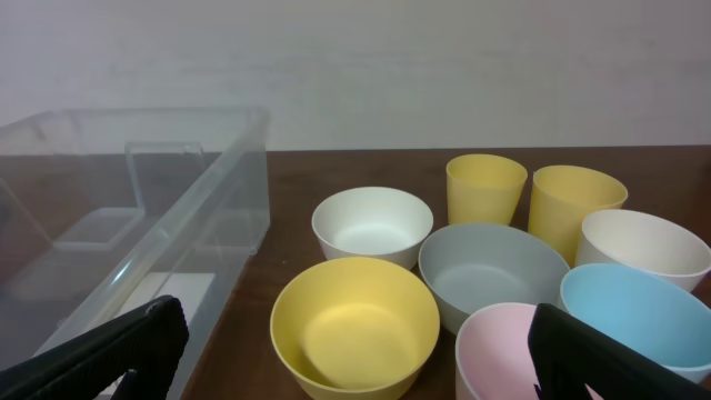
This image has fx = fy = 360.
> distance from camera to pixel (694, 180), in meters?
~0.490 m
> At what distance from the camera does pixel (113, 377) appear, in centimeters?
~7.0 cm
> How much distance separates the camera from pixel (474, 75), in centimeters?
~55.5 cm
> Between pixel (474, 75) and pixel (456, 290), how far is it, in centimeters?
~37.0 cm
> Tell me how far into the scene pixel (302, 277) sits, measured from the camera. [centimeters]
~28.8 cm
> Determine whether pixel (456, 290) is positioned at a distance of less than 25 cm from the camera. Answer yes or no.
No
